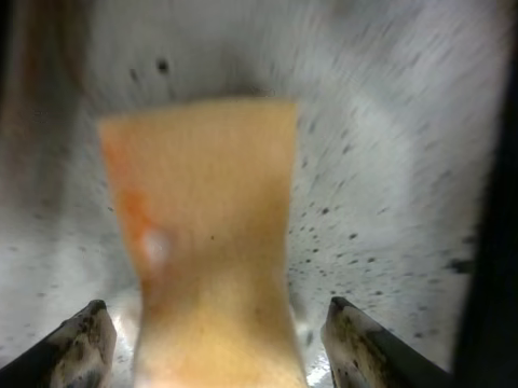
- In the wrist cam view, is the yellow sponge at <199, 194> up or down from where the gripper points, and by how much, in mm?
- 29 mm up
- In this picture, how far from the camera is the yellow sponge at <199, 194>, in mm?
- approximately 99 mm
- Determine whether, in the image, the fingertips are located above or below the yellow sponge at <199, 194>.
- below
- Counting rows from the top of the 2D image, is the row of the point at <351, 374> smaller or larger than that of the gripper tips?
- larger
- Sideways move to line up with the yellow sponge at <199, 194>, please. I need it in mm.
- 5 mm left
